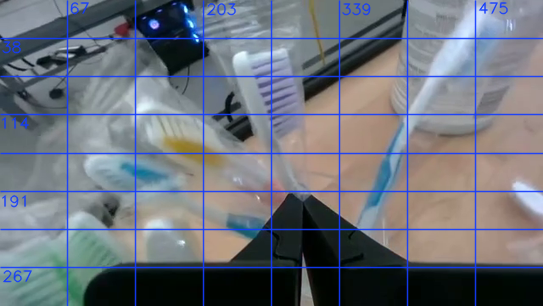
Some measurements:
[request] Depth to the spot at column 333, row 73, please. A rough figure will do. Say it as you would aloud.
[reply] Thirty-six centimetres.
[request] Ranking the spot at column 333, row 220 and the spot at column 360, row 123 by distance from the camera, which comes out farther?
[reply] The spot at column 360, row 123.
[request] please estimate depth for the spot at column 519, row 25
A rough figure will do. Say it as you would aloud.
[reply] Nineteen centimetres.
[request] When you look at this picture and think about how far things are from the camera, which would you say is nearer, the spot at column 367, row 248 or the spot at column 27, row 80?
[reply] The spot at column 367, row 248.
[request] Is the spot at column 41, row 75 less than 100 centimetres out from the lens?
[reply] No.
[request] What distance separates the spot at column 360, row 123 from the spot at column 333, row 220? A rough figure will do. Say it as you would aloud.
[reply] Twenty-five centimetres.
